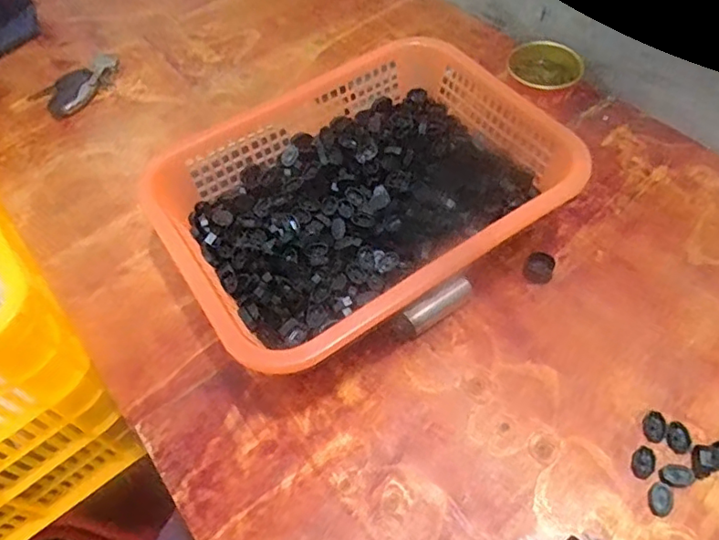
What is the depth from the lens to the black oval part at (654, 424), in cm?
41.9
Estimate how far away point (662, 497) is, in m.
0.39
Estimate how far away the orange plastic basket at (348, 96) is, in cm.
51.3
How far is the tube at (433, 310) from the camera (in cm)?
48.3
